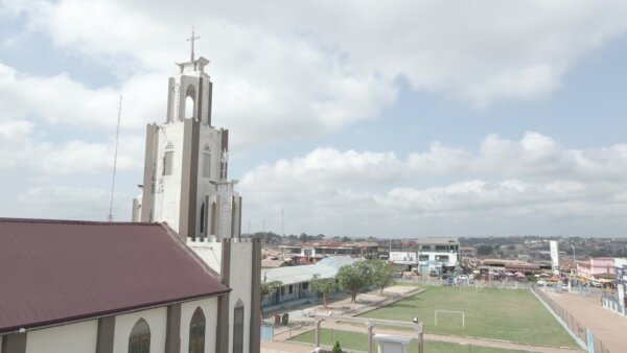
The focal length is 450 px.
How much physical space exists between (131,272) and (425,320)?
31950mm

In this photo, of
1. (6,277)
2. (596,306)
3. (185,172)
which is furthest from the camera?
(596,306)

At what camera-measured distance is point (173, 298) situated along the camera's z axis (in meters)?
18.2

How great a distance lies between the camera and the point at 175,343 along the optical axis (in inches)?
715

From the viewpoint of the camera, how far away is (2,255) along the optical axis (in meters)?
14.6

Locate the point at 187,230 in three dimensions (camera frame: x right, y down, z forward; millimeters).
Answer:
(-6464, 2763, 23234)

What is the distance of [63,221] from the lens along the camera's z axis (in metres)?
18.0

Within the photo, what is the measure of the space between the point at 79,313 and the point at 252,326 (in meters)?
10.4

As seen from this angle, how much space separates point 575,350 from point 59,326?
31.6 metres

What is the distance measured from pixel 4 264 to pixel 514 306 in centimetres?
5162

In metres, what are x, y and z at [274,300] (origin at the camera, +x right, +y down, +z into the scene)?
(-4.20, 13.28, 48.53)

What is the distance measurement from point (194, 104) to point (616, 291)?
6666 cm

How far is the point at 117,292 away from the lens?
1639 cm

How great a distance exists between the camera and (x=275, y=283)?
43062 millimetres

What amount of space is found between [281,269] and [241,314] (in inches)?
1319

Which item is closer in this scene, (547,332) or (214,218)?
(214,218)

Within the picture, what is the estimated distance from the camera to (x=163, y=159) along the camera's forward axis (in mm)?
24859

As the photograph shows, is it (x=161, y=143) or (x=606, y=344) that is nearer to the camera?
(x=161, y=143)

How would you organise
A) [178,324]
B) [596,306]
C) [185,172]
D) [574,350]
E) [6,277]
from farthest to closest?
1. [596,306]
2. [574,350]
3. [185,172]
4. [178,324]
5. [6,277]

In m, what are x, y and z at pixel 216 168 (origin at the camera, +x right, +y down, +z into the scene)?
(-5.55, -0.45, 25.97)

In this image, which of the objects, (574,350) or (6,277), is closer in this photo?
(6,277)

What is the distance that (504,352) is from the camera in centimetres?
2988

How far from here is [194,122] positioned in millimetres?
24609
